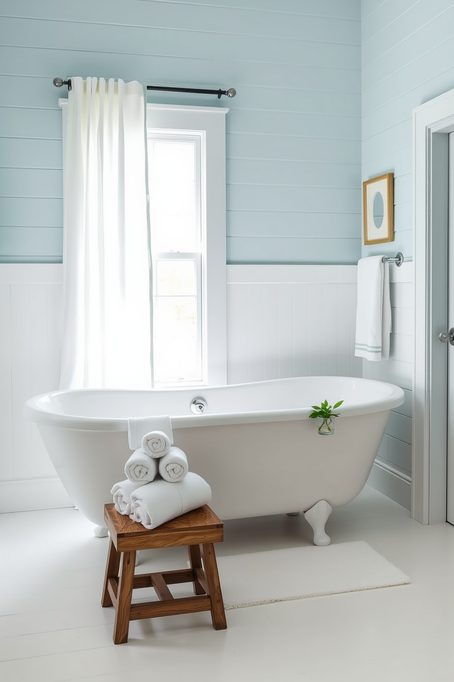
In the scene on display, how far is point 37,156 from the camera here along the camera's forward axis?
10.7ft

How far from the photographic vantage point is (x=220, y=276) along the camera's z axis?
3555 millimetres

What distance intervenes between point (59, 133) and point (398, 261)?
1.94 metres

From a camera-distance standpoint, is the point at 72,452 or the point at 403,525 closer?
the point at 72,452

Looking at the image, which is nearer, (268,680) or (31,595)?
(268,680)

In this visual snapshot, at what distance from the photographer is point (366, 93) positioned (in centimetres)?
369

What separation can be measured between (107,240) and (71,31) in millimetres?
1131

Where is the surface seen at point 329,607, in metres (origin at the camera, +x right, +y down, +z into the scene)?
(0.38, 0.97, 2.28)

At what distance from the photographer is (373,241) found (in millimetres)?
3617

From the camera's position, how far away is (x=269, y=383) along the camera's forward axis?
3453mm

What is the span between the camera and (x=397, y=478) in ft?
11.1

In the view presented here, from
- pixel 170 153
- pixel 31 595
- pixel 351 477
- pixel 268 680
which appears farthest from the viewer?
pixel 170 153

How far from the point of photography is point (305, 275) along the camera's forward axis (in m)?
3.72

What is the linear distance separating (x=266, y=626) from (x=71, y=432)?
3.38ft

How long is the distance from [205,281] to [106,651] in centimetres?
208

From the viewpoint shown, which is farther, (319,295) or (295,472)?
(319,295)

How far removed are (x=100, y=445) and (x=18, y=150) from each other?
5.61 ft

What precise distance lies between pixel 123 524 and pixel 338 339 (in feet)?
6.96

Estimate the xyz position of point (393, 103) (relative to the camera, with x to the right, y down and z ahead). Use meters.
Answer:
(0.91, -1.30, 3.38)

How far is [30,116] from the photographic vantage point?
3230 millimetres

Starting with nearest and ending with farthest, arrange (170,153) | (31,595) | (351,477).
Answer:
(31,595) < (351,477) < (170,153)

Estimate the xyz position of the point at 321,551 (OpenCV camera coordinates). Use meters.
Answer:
(0.42, 0.93, 2.75)

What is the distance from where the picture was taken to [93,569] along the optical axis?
2616 mm
